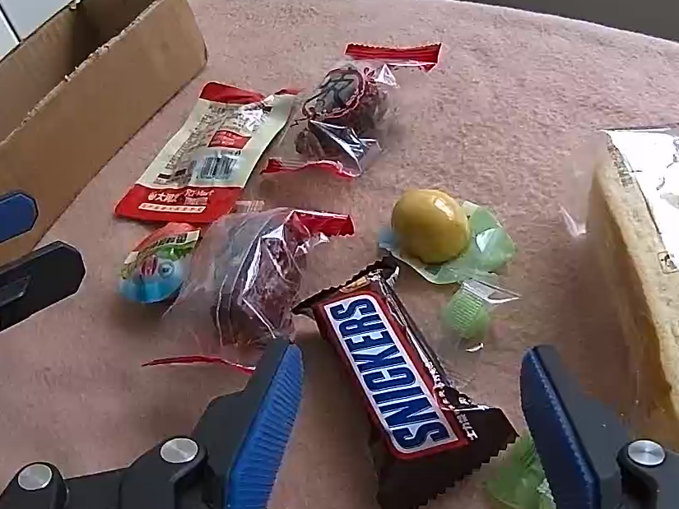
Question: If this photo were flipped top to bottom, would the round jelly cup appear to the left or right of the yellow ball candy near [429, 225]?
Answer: Left.

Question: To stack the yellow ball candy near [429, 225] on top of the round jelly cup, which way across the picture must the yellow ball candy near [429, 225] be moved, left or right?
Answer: Left.

